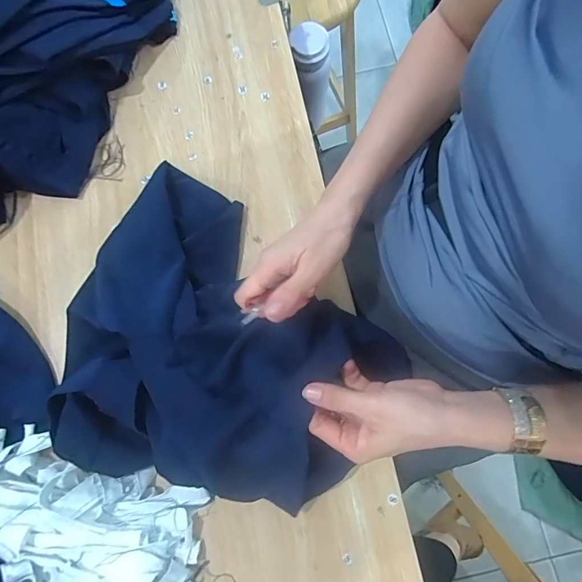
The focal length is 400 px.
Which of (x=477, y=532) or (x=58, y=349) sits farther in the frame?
(x=477, y=532)

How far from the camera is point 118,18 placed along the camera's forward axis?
0.486 metres

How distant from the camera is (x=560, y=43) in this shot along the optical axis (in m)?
0.202

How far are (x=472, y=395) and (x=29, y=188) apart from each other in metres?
0.531

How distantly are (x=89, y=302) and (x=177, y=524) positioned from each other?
255 mm

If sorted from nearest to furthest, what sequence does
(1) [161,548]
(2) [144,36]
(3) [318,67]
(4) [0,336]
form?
(1) [161,548], (4) [0,336], (2) [144,36], (3) [318,67]

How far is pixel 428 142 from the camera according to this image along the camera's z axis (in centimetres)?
39.2

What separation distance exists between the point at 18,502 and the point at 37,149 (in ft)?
1.238

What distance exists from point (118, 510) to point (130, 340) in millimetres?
179

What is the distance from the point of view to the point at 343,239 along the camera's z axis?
1.086 ft

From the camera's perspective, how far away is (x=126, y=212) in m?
0.483

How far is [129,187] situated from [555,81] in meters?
0.448

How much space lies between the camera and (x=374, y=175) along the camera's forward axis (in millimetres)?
349

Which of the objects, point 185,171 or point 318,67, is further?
point 318,67

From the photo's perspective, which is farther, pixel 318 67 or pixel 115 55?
pixel 318 67

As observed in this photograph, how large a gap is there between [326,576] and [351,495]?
0.264 ft

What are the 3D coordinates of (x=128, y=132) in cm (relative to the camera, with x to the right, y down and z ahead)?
(-20.7, -20.2, 51.5)

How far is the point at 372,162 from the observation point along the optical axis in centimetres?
34.8

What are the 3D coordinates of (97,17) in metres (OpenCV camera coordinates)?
(-0.223, -0.315, 0.468)

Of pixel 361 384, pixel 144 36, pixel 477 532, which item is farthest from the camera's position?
pixel 477 532

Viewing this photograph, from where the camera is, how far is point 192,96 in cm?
52.5

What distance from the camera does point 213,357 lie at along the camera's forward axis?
0.381m

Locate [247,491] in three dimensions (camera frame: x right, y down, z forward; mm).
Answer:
(-40, 184, 372)
